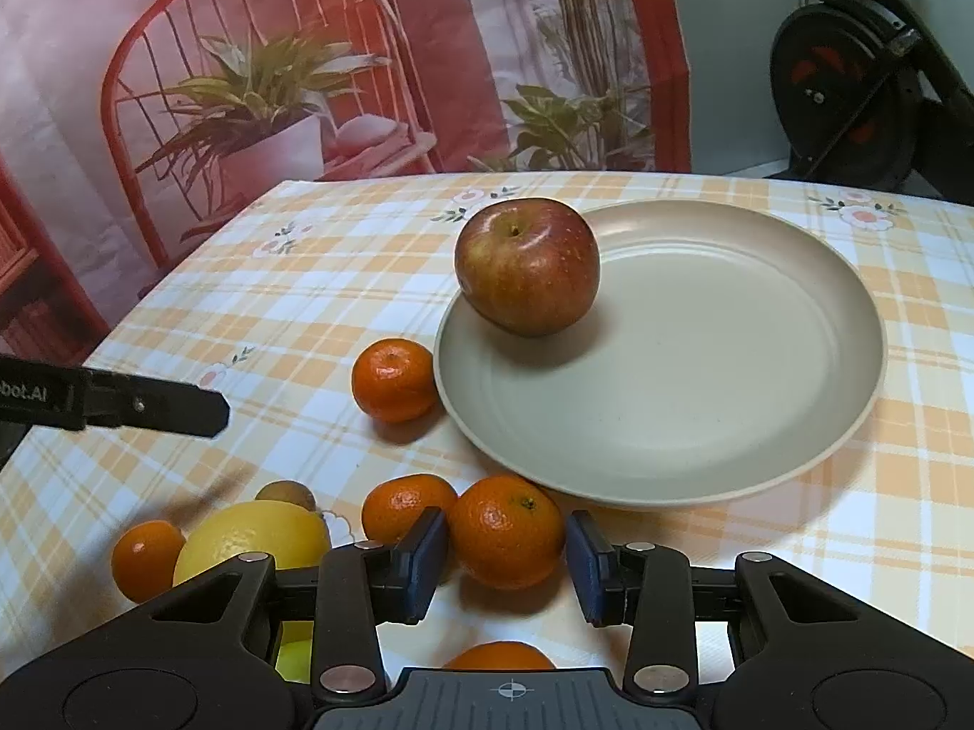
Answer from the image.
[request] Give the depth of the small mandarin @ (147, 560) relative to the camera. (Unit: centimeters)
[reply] 18.5 centimeters.
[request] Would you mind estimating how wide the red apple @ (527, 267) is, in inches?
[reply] 2.5 inches.
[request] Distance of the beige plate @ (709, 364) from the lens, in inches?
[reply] 8.6 inches.
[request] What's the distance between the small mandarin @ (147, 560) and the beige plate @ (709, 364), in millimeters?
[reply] 260 millimeters.
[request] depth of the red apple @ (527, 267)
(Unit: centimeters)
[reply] 21.6 centimeters.
